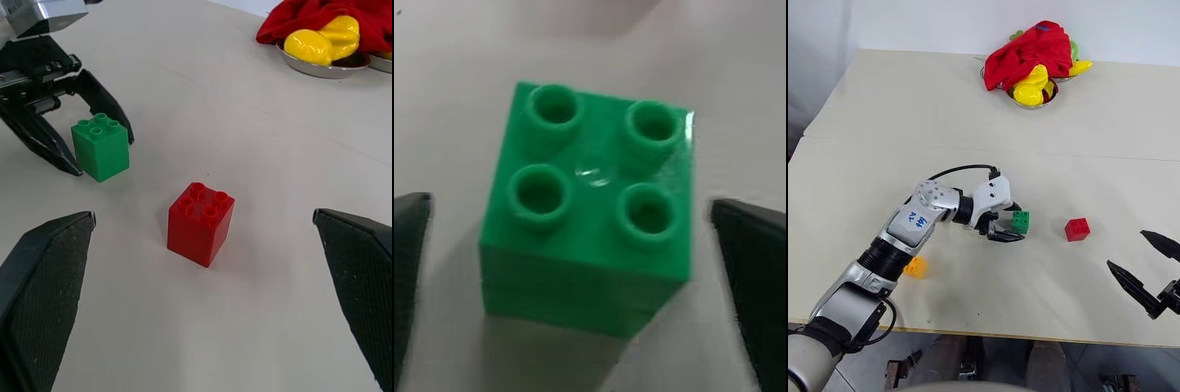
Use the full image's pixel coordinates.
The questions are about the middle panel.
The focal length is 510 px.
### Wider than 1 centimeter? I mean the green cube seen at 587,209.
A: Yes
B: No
A

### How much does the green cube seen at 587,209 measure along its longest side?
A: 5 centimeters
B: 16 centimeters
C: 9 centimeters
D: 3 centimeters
A

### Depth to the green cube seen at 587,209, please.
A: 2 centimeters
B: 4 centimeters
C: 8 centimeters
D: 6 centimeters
C

